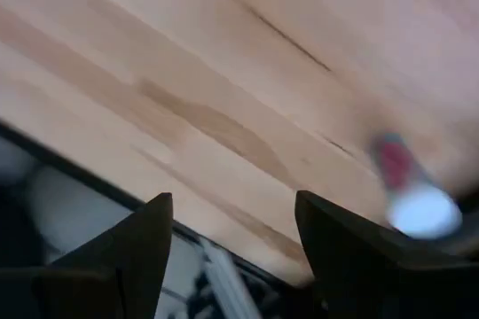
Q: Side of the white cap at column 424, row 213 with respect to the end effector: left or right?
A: right
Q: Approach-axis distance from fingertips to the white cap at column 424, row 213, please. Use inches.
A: 0.9
